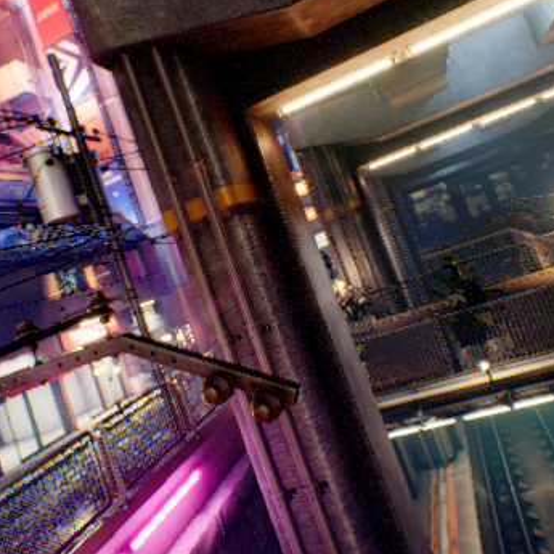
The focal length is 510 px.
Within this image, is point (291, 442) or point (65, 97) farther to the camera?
point (65, 97)

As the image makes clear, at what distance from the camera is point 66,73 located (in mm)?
32779

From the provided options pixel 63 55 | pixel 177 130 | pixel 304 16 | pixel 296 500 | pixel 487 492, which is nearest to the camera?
pixel 304 16

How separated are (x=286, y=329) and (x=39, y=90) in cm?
3173

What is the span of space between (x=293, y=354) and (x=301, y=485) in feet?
6.75

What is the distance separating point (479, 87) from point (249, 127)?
45.2 ft

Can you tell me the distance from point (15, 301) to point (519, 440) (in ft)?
73.5

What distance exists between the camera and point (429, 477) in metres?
21.0

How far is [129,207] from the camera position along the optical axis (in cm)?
3268

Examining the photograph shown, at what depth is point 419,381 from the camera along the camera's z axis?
11726 millimetres

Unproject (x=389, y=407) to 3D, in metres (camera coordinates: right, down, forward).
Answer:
(2.51, 2.85, 12.11)

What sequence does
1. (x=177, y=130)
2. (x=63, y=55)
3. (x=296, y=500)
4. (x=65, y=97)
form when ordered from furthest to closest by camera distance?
(x=63, y=55), (x=65, y=97), (x=296, y=500), (x=177, y=130)

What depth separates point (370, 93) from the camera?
20102mm

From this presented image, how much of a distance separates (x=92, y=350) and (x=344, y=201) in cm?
1906

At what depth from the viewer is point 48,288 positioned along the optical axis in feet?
76.5

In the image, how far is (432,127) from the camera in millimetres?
20985

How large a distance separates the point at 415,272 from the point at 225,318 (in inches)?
1425

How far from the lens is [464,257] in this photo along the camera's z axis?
149 feet

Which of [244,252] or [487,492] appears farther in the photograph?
[487,492]

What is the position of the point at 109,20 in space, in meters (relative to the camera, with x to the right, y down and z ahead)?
(-2.68, -4.13, 7.72)

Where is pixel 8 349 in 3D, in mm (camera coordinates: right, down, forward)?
(-1176, 306, 2240)

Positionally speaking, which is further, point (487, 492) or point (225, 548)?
point (487, 492)

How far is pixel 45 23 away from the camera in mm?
32754
